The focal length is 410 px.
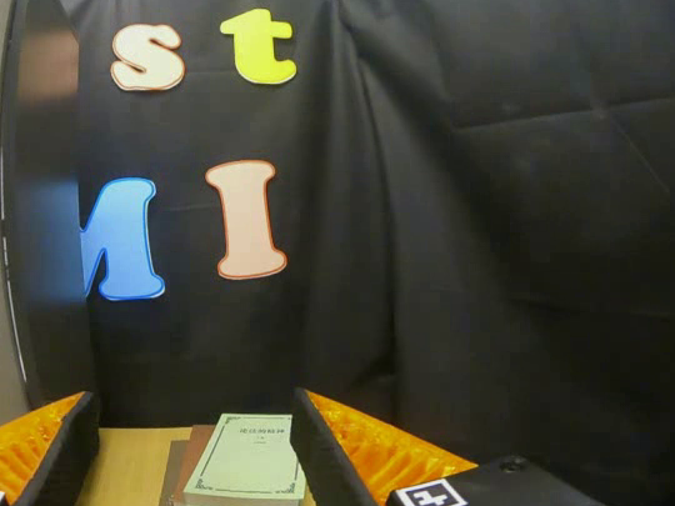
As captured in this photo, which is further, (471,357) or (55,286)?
(471,357)

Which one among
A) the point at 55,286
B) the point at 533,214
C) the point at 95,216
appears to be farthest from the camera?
the point at 95,216

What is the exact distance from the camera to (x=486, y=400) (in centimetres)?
67.0

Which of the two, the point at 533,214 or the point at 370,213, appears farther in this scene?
the point at 370,213

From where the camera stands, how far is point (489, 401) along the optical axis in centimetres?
66.6

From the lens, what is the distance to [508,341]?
0.65 m

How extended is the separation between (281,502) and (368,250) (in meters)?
0.61

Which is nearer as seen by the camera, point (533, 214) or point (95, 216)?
point (533, 214)

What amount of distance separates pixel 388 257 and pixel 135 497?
71.8 centimetres

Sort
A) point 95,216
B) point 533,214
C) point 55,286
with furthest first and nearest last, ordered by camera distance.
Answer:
point 95,216, point 533,214, point 55,286

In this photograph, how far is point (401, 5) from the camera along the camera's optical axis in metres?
0.75

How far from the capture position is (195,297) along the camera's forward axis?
84.9 cm

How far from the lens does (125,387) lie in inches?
31.20

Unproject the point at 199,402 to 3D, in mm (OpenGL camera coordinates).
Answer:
(-304, -416, -860)

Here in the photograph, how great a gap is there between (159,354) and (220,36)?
92.6 cm

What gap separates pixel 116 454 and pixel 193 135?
82.5 centimetres

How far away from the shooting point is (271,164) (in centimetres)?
90.4

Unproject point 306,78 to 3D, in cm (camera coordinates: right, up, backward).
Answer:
(-5.0, 50.1, -93.6)

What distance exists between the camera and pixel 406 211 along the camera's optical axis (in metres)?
0.78

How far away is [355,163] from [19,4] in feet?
2.50

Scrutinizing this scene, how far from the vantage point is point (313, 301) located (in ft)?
3.04

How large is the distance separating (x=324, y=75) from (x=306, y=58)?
7.4cm

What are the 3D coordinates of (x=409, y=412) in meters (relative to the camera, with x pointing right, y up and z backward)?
(0.175, -0.371, -0.778)
